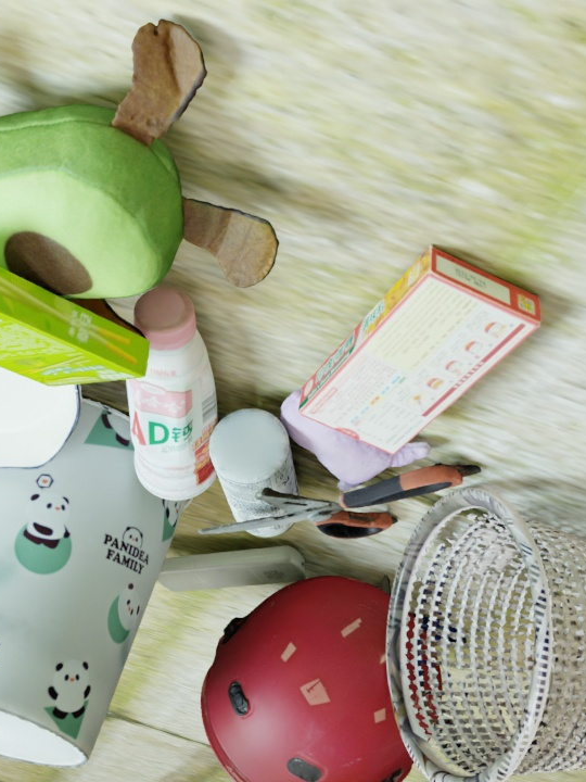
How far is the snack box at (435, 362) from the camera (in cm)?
63.1
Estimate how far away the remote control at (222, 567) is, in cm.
98.2
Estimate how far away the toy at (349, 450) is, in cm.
73.0
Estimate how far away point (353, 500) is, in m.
0.761
